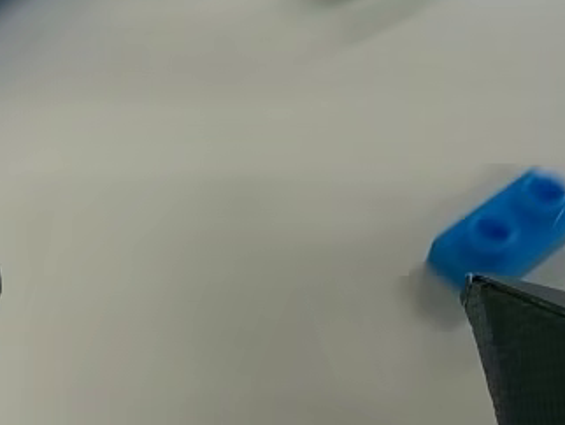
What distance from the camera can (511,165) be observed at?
6.32 inches

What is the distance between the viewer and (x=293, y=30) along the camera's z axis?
202 mm

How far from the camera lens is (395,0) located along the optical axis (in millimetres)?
208

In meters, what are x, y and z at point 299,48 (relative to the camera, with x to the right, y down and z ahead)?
(0.004, -0.045, 0.196)

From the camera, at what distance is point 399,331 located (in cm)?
13.3

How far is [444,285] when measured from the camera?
14.1 cm

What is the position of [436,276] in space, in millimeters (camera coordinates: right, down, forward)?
(30, 13, 142)

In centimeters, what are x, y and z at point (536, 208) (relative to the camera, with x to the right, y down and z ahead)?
(5.0, -0.1, 14.6)

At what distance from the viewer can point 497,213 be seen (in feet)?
0.484

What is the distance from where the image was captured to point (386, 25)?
0.201 m

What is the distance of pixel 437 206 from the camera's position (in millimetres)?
154

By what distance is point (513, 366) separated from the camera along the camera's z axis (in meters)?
0.092
